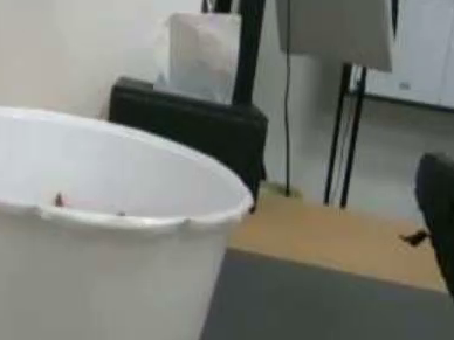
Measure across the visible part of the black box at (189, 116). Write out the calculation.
Physical size ≈ 20.4 cm
Edge pixels: (118, 79), (262, 155)
Size in the image = √((262 - 118)² + (155 - 79)²) = 163 px
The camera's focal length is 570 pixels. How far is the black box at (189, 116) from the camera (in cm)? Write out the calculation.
Depth = focal length × physical size / size in the image = 570 × 20.4 / 163 = 71.3 cm
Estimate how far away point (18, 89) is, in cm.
84.2
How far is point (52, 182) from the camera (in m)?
0.47
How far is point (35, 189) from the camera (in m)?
0.47
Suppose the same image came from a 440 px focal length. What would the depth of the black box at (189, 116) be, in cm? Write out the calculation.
Depth = focal length × physical size / size in the image = 440 × 20.4 / 163 = 55.1 cm
